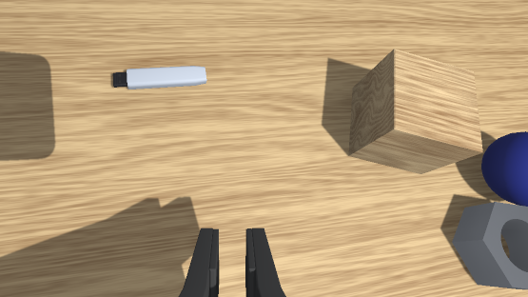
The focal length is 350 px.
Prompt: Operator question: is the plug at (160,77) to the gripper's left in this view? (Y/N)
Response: Y.

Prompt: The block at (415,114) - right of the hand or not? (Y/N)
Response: Y.

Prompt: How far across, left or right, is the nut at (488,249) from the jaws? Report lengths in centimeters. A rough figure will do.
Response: Best guess: 12 cm to the right.

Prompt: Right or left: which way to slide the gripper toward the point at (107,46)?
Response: left

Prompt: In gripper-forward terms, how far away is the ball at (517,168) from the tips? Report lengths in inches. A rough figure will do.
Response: It's 2 in.

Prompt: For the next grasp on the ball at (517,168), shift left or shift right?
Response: right

